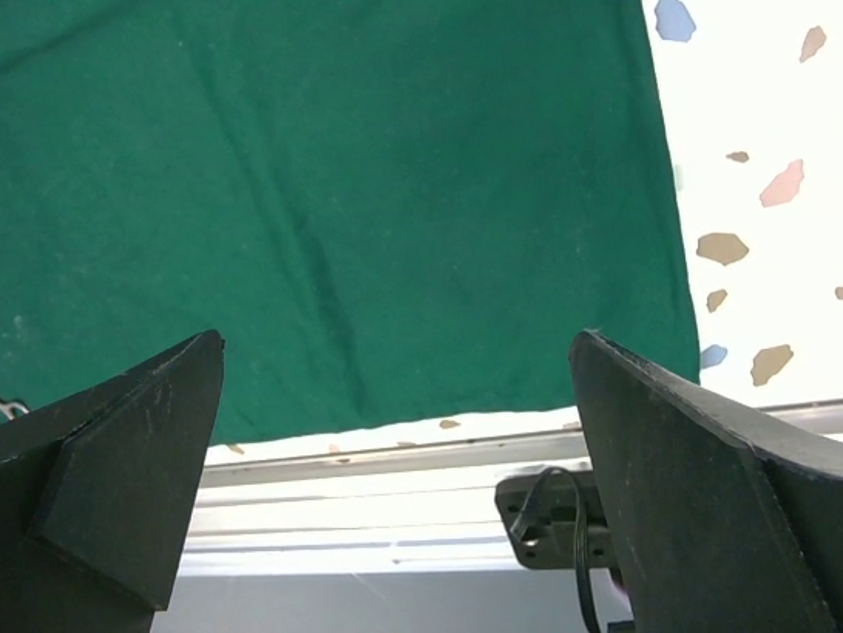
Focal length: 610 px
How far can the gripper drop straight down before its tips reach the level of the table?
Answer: 5.3 inches.
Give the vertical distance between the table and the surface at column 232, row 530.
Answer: 0.0 inches.
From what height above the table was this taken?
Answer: 10.0 inches.
